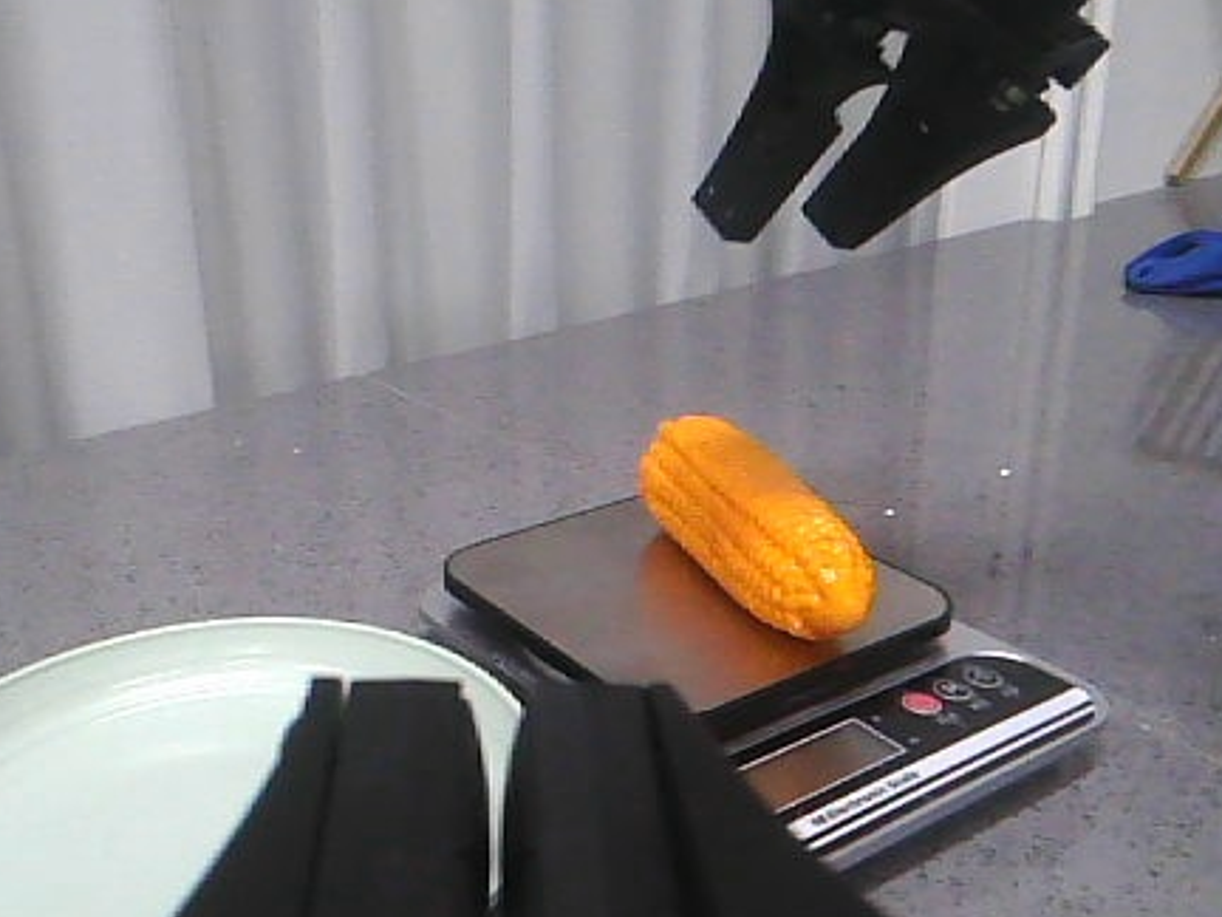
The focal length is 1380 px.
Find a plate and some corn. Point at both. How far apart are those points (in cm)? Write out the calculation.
Plate: pixel (9, 858), depth ≈ 40.9 cm
Corn: pixel (770, 541), depth ≈ 46.4 cm
Offset across the image ≈ 25.1 cm
Depth offset = 46.4 − 40.9 = 5.5 cm
Distance = √(offset across the image² + depth offset²) = √(25.1² + 5.5²) = 25.7 cm
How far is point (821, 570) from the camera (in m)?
0.45
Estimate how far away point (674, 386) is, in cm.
82.8
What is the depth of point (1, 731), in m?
0.45
